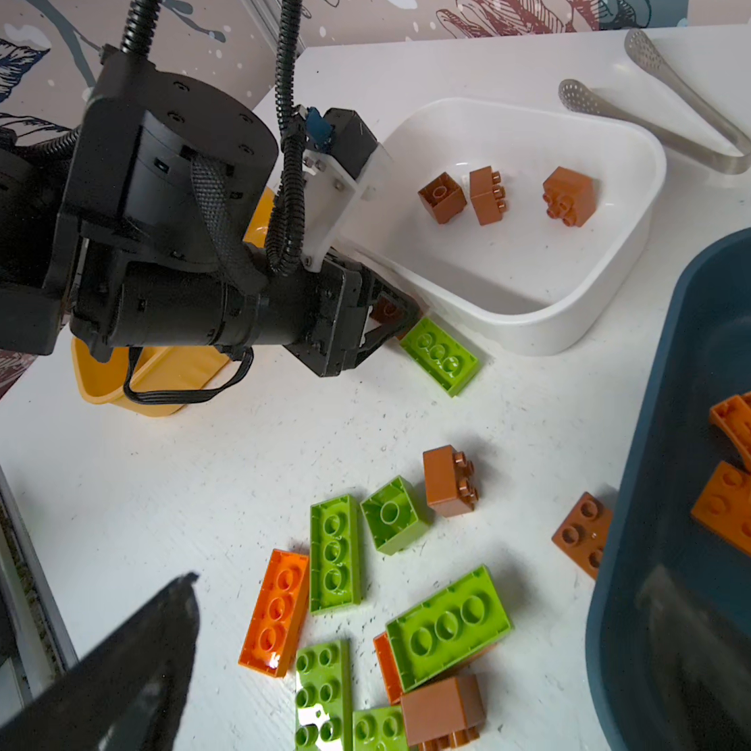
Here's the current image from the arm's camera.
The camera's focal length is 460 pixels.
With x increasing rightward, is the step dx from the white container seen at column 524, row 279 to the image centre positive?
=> No
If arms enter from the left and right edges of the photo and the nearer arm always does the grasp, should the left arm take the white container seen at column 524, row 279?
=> No
